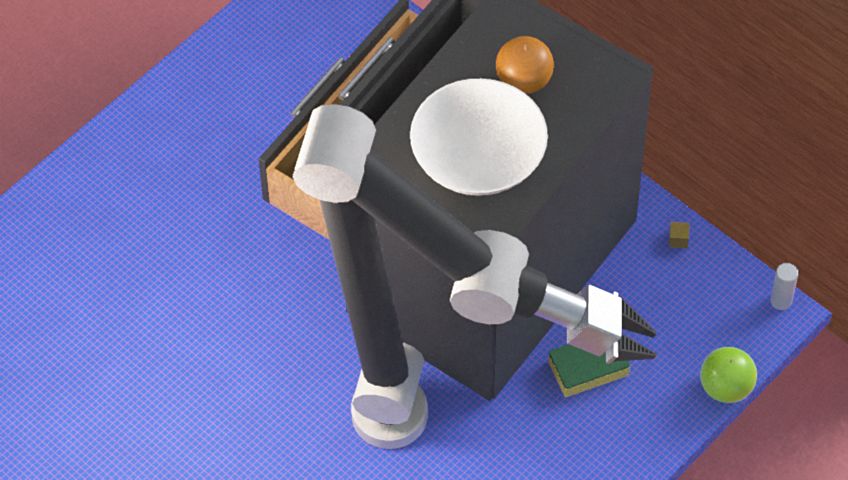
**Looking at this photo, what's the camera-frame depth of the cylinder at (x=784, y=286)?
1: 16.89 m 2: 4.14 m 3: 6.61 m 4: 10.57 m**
2

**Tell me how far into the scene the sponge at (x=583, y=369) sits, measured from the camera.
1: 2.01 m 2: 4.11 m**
2

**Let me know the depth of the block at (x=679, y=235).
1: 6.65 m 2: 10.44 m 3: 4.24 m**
3

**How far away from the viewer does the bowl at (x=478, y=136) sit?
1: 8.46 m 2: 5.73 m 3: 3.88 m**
3

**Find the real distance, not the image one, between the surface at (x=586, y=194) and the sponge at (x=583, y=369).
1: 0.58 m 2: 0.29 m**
2

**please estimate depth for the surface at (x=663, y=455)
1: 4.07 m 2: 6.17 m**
1

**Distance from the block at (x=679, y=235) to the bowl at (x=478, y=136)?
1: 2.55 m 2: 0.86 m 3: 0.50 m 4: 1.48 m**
3

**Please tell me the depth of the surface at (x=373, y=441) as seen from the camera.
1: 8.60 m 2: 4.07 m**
2

